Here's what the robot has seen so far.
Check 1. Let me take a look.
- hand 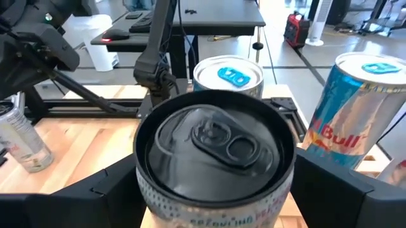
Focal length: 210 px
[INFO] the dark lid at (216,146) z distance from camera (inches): 3
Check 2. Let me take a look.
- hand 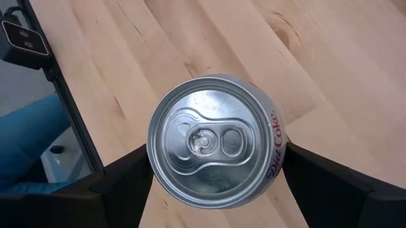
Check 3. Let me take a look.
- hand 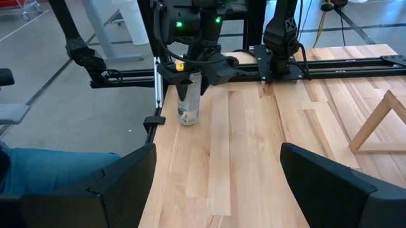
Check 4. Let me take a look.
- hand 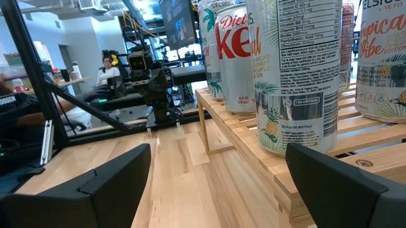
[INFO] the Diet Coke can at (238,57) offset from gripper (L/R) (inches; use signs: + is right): 1
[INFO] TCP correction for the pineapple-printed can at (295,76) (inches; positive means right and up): [2, 1]
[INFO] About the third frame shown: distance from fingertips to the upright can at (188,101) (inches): 15
